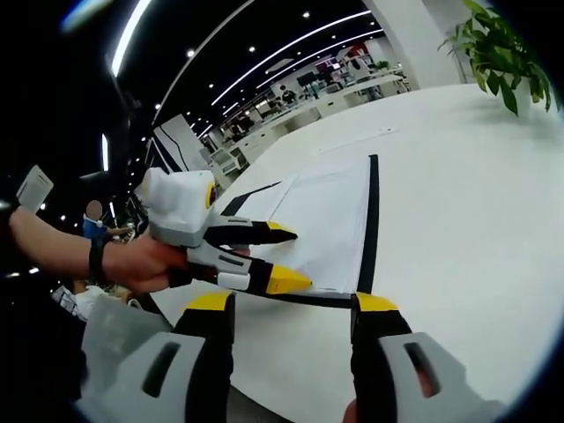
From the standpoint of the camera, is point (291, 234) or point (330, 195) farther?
point (330, 195)

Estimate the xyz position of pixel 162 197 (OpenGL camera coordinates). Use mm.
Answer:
(-117, 17, -143)

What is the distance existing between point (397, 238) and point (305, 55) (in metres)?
6.891

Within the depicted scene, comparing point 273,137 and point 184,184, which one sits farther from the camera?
point 273,137

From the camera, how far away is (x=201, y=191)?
0.527ft

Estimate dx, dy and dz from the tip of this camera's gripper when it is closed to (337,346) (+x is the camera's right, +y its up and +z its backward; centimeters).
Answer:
(4.0, -5.9, -1.1)

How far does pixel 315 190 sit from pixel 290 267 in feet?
0.575

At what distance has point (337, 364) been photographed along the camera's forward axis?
0.399 ft

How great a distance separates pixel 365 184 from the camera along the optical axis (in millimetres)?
290

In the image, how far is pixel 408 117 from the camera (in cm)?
42.9

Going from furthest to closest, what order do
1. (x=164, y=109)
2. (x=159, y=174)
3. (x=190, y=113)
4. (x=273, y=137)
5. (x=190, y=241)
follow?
(x=190, y=113), (x=164, y=109), (x=273, y=137), (x=190, y=241), (x=159, y=174)

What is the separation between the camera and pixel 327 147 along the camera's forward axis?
1.802 ft

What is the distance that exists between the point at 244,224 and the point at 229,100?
6039 mm

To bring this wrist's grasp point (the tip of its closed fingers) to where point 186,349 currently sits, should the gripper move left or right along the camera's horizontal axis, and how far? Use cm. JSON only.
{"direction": "left", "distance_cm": 4.2}

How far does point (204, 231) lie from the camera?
19.0 centimetres

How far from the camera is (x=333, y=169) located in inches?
15.30

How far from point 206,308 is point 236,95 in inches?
245.57

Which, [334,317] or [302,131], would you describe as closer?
[334,317]

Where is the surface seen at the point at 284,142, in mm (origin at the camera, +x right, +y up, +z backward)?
(-27, 412, -989)

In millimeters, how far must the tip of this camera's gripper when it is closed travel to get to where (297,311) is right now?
80

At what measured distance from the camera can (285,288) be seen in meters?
0.183

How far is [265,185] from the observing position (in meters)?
0.566

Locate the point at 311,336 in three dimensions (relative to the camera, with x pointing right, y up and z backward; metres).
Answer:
(0.023, -0.121, -0.158)

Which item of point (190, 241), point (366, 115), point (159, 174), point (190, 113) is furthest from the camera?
point (190, 113)

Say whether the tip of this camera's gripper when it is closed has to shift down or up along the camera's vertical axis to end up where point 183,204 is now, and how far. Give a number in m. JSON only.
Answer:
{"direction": "up", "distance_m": 0.072}

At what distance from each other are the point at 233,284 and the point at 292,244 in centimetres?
12.1

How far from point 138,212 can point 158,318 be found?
1296mm
